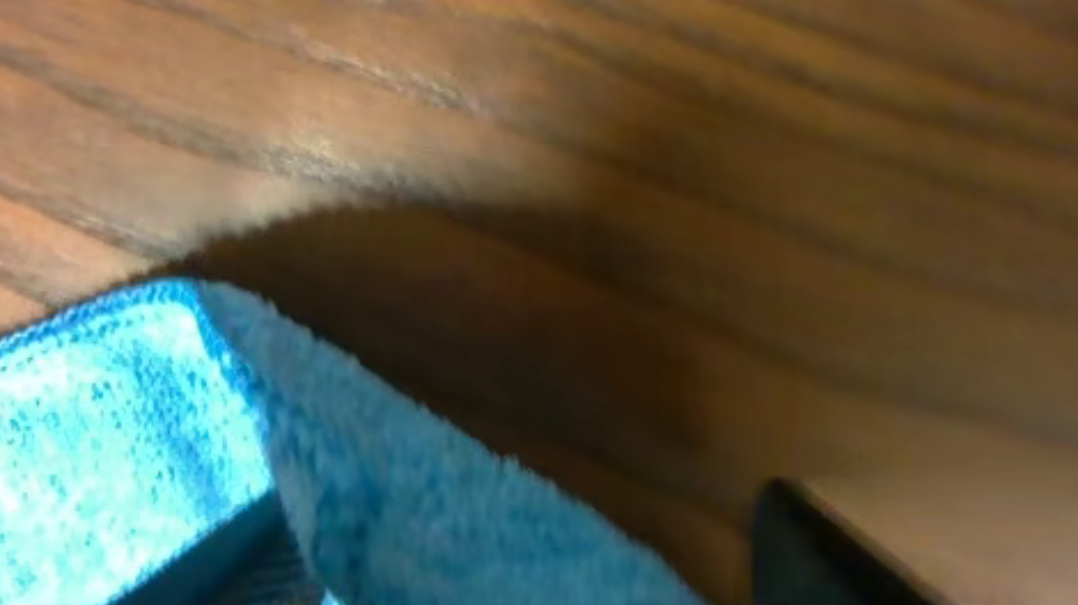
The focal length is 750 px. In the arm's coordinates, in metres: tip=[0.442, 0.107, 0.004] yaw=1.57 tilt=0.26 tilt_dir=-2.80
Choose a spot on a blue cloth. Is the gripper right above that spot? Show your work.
Blue cloth: at (26, 480)
Going straight down, the gripper lands at: (535, 533)
Error right in the image ≈ -0.081 m
Error up in the image ≈ -0.003 m
Image right, in the arm's axes = (cos(yaw), sin(yaw)) = (cos(1.57), sin(1.57)) = (0.001, 1.000)
Image up, in the arm's axes = (-sin(yaw), cos(yaw)) = (-1.000, 0.001)
Move = error right · image right + error up · image up = -0.081 · (0.001, 1.000) + (-0.003) · (-1.000, 0.001) = (0.003, -0.081) m
Goal = tip + move = (0.442, 0.107) + (0.003, -0.081) = (0.445, 0.026) m
Distance to move = √(0.003² + (-0.081)²) = 0.081 m
Lined up (within 0.02 m)? 0.081 ≥ 0.02, so no
